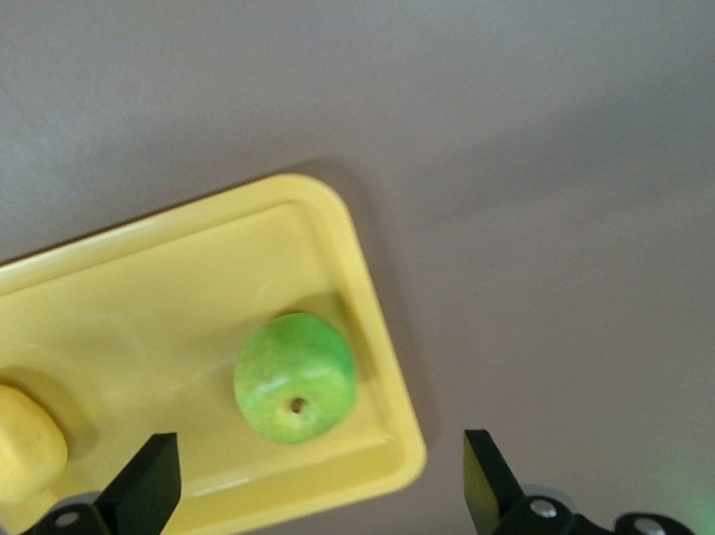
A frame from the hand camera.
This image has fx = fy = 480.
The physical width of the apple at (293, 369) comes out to seven centimetres.
